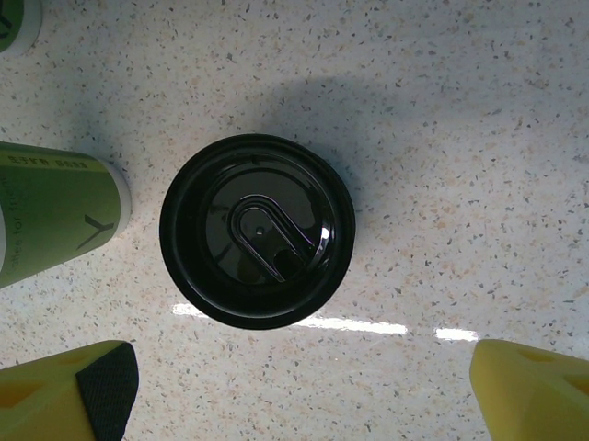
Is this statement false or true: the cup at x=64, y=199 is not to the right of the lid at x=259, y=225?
True
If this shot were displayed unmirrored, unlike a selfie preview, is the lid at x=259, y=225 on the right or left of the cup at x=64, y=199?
Right
